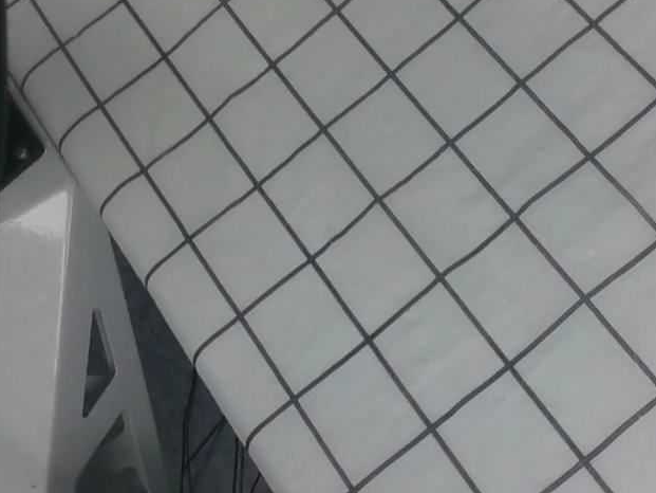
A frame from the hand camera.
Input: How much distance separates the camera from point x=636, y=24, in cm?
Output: 39.7 centimetres
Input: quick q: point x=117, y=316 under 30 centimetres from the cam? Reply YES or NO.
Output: NO
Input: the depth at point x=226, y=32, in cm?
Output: 49.0 centimetres
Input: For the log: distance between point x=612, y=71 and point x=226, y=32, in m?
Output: 0.195 metres
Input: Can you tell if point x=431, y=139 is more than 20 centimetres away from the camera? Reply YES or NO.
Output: YES
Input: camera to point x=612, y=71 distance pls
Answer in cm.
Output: 39.4 centimetres
